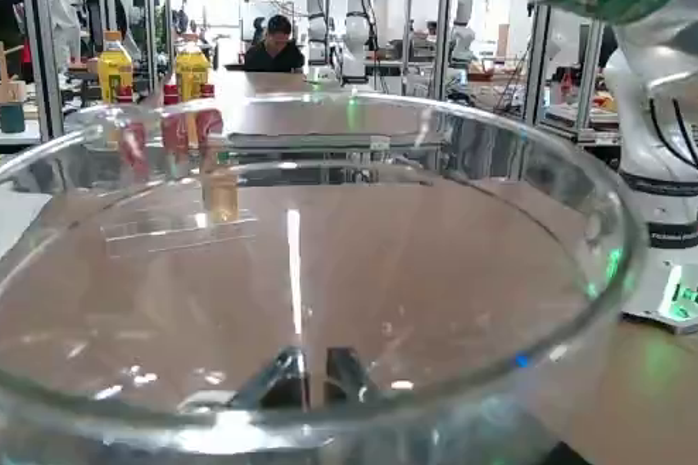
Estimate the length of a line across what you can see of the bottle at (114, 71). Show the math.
Real size ~ 13.7 cm
Opposite edges: (114, 31), (114, 102)
Size in the image = 102 - 31 = 71 px
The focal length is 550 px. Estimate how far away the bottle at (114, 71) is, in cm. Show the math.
Distance from the camera = focal length * real size / size in the image = 550 * 13.7 / 71 = 106.1 cm
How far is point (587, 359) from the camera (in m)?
0.069
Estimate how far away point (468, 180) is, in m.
0.151
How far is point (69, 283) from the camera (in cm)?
13.1
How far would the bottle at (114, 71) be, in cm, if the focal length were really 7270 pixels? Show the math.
Distance from the camera = focal length * real size / size in the image = 7270 * 13.7 / 71 = 1402.8 cm
